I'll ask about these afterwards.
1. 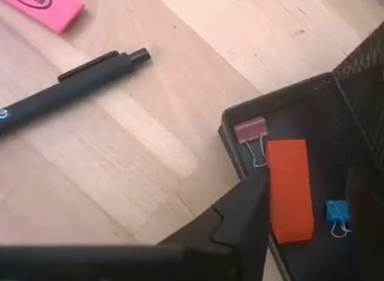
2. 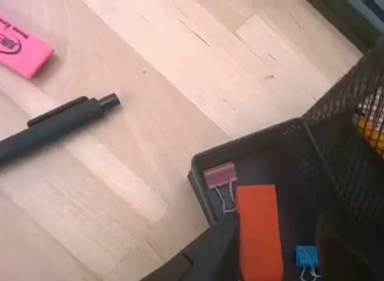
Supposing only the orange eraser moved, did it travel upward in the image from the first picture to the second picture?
No

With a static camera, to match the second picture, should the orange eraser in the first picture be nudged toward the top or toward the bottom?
Toward the bottom

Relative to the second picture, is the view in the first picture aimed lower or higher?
Lower

